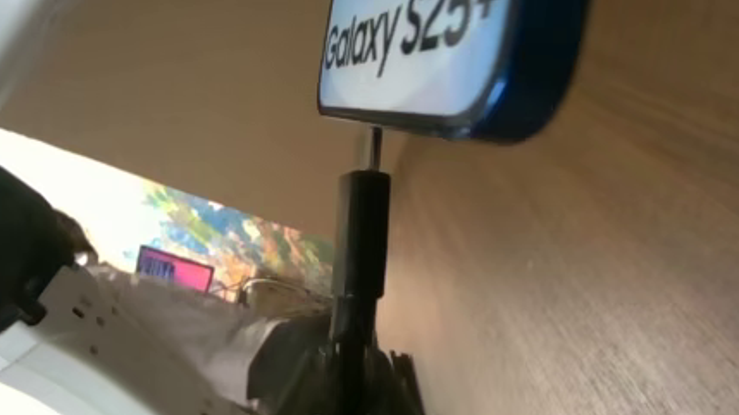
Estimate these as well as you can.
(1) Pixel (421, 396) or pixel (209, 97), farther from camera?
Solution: pixel (209, 97)
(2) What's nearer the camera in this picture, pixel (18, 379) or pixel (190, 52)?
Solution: pixel (18, 379)
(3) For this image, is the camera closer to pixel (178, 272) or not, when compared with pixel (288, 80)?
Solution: no
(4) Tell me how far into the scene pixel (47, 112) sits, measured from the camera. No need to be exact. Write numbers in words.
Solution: seventy-eight centimetres
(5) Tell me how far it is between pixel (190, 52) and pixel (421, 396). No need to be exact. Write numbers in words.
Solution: fifty-six centimetres
